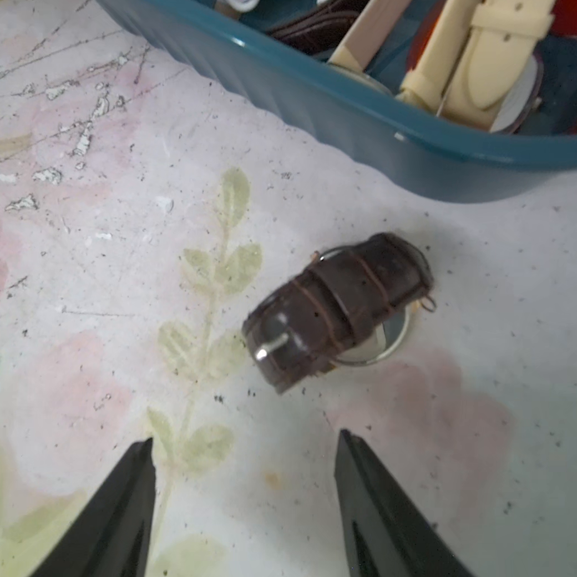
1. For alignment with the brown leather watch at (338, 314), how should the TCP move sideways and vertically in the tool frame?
20 mm right and 40 mm up should do it.
